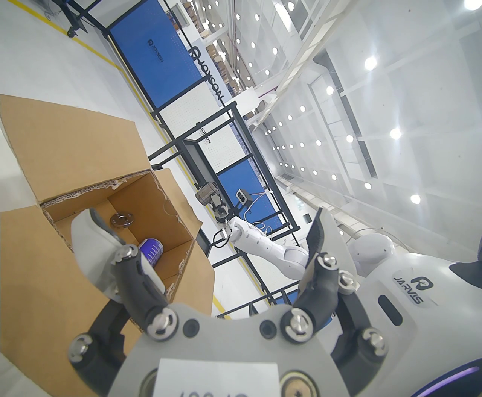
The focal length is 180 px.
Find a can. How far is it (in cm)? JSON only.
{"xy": [150, 249], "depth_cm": 45.1}
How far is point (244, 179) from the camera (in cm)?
310.1
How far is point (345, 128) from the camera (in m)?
4.925
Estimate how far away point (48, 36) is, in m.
1.388
